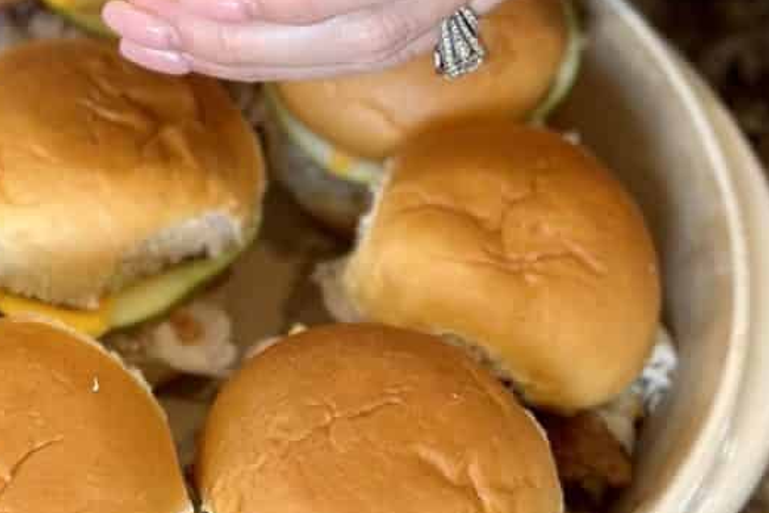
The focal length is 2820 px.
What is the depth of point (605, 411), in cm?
60.9
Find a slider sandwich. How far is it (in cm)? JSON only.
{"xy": [522, 286], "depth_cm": 59.6}
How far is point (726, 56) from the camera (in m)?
0.726
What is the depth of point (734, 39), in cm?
73.2
